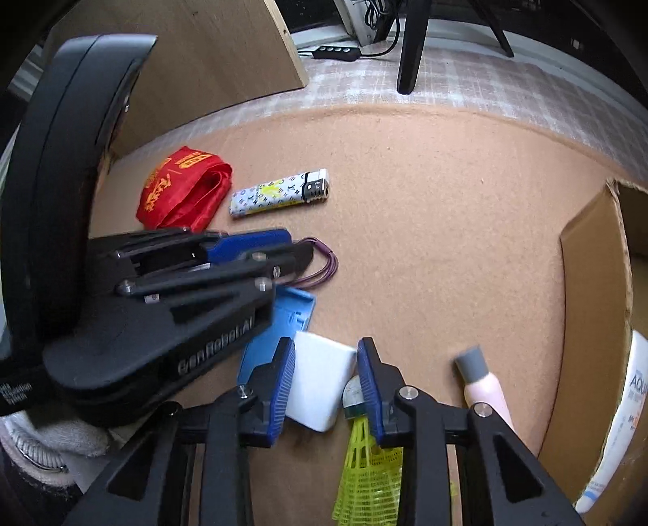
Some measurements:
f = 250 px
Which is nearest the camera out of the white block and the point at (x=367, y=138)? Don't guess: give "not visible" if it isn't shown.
the white block
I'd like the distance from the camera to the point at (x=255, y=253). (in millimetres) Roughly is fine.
112 mm
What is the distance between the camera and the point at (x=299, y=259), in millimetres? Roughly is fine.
137 mm
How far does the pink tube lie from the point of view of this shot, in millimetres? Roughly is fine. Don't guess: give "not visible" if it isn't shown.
88 mm
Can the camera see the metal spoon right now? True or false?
false
